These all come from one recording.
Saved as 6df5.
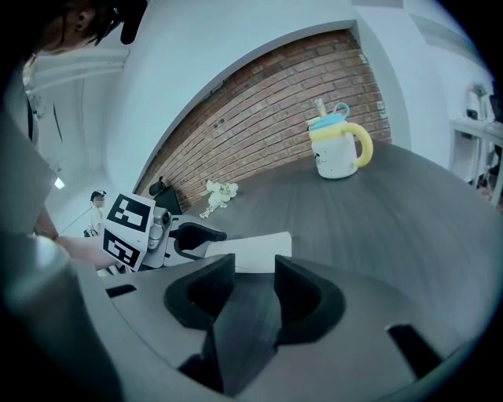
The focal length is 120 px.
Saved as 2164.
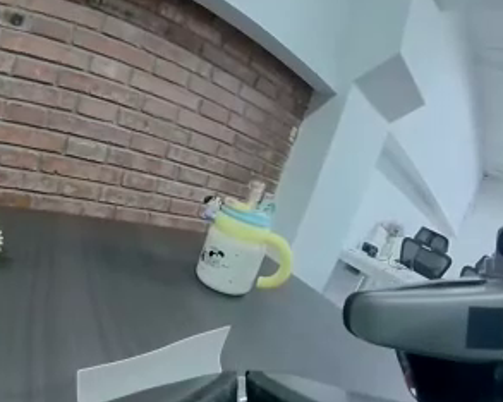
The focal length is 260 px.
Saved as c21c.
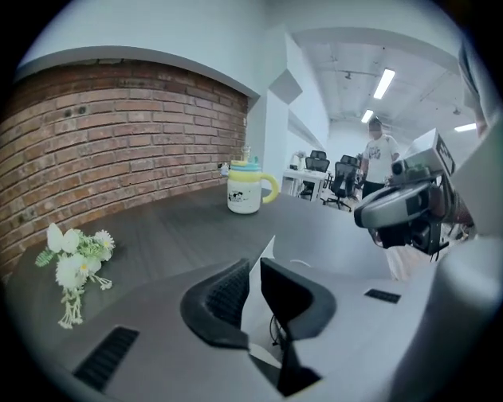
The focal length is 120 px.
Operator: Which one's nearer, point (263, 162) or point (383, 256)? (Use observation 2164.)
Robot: point (263, 162)
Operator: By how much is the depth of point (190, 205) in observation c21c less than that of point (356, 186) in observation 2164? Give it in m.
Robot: 0.775
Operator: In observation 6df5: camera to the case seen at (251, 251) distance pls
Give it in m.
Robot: 0.176
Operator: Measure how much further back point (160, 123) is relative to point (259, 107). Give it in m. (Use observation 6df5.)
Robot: 0.135
